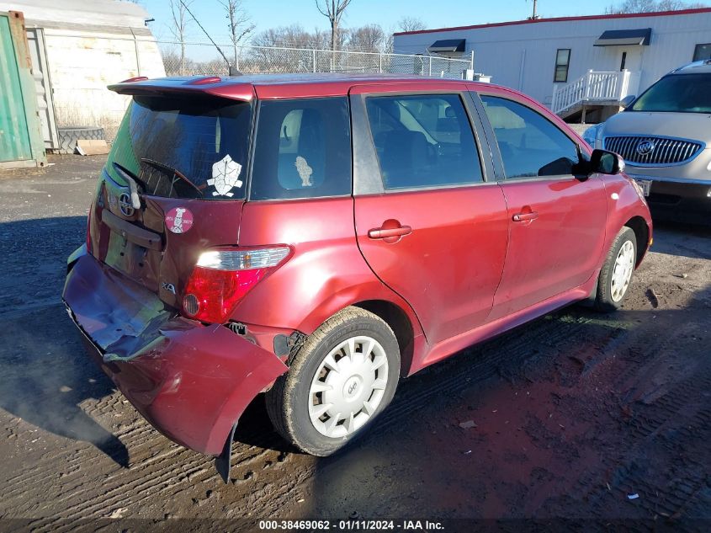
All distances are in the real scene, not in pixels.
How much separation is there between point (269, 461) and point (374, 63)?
1847 cm

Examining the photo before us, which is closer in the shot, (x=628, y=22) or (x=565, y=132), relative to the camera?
(x=565, y=132)

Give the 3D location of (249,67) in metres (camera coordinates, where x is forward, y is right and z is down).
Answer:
(15.55, -2.98, -5.58)

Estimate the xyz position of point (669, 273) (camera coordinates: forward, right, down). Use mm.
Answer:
(5797, 3288, 71)

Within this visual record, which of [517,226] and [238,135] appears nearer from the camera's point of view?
[238,135]

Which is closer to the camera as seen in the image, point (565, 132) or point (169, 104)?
point (169, 104)

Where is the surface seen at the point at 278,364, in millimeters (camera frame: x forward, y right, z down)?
(2439, -341, 430)

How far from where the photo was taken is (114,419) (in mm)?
3160

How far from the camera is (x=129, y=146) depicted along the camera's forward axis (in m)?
3.03

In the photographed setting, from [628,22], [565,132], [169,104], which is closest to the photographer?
[169,104]

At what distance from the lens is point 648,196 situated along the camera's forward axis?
7.18m

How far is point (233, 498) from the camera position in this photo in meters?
2.60

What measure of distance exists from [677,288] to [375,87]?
4.03 metres

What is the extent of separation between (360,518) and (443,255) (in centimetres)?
139

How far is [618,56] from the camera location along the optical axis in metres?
27.1

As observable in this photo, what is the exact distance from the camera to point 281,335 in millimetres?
2471

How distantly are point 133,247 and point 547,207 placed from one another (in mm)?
2542

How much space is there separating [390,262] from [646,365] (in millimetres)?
2257

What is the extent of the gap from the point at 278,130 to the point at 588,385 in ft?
8.40

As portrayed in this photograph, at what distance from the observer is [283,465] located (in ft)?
9.29

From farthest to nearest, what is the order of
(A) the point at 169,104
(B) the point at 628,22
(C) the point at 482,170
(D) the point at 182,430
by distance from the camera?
1. (B) the point at 628,22
2. (C) the point at 482,170
3. (A) the point at 169,104
4. (D) the point at 182,430

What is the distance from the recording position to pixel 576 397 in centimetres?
346

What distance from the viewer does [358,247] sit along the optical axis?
2.68 metres
